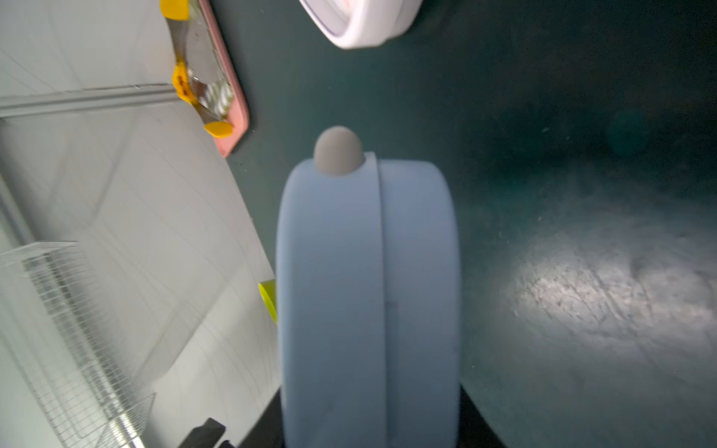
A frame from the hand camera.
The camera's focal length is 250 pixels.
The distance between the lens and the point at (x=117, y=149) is 0.573 m.
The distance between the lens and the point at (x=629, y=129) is 0.094 m.
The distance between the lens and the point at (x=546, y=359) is 0.149 m.
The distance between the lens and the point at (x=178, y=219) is 0.623 m.
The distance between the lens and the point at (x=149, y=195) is 0.597 m.
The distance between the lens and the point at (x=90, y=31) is 0.429 m.
